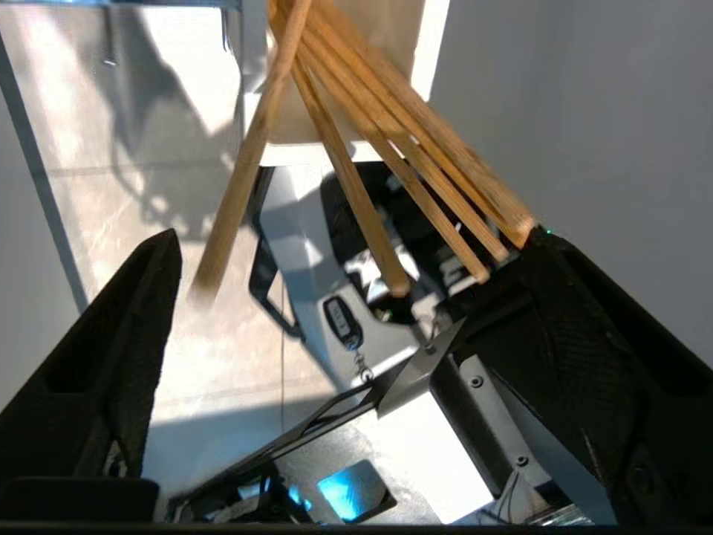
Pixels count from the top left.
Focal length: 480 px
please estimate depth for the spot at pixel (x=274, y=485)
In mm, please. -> ~420 millimeters
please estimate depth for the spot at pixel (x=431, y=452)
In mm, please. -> ~420 millimeters
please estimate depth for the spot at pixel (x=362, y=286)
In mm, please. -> ~749 millimeters
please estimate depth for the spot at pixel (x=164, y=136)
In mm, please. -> ~763 millimeters
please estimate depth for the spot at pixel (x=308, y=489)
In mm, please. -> ~425 millimeters
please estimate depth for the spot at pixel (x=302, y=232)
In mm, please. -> ~637 millimeters
